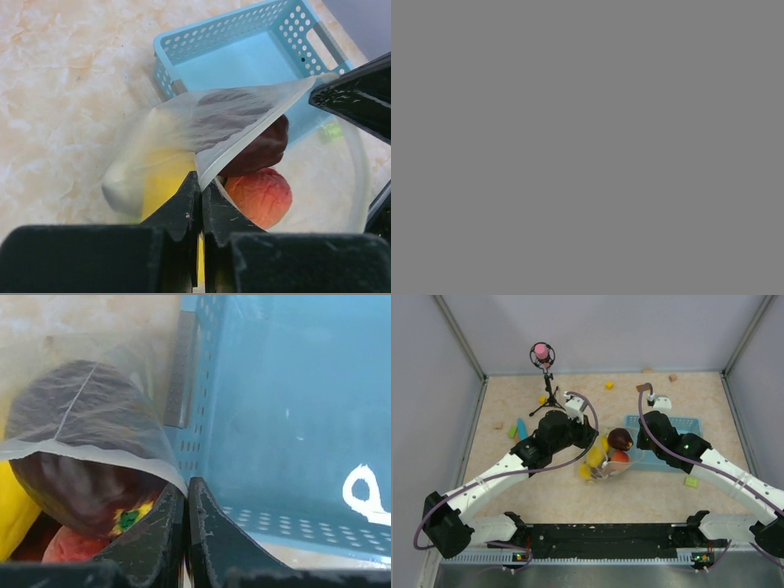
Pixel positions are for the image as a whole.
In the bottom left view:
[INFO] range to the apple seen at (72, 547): 20.2cm
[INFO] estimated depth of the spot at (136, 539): 8.8cm
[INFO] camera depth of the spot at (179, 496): 11.9cm
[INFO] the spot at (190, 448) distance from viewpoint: 31.4cm
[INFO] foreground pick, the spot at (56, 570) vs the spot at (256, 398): the spot at (56, 570)
